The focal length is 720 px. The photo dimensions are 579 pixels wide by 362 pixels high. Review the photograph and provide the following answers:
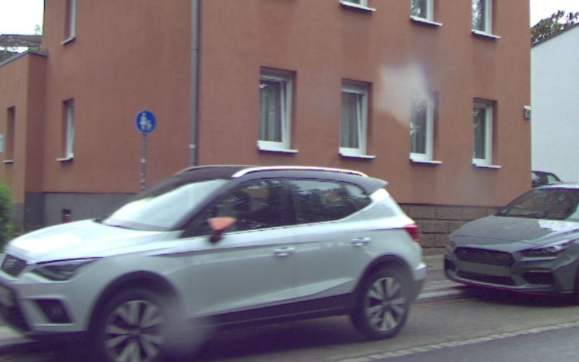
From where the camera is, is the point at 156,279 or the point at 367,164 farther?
the point at 367,164

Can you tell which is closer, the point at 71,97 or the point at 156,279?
the point at 156,279

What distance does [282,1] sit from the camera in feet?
45.6

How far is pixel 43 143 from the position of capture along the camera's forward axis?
762 inches

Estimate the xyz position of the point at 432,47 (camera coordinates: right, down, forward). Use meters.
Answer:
(3.10, -2.85, 16.45)

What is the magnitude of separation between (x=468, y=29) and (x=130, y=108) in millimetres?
8693

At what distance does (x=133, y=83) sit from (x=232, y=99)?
280 centimetres

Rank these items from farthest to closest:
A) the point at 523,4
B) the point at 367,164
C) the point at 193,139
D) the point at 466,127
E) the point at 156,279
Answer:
the point at 523,4
the point at 466,127
the point at 367,164
the point at 193,139
the point at 156,279

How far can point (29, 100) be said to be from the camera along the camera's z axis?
63.3 feet

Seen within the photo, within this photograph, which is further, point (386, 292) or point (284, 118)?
point (284, 118)

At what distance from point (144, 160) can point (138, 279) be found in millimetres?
8954

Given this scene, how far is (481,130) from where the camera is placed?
17.9m

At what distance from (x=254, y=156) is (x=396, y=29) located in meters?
4.59

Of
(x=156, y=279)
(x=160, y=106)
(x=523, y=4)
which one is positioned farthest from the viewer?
(x=523, y=4)

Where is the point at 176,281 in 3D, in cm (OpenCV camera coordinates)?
(-89, 75, 558)

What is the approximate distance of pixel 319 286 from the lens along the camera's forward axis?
6441 millimetres

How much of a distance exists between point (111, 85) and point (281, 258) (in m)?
10.6

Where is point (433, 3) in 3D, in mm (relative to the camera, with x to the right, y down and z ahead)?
(3145, -3821, 16593)

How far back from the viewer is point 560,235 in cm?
927

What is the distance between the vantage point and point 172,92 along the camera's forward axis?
13.4 m

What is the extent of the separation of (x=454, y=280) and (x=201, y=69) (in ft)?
18.3

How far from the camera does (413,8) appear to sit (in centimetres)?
1671

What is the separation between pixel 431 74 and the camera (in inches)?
649
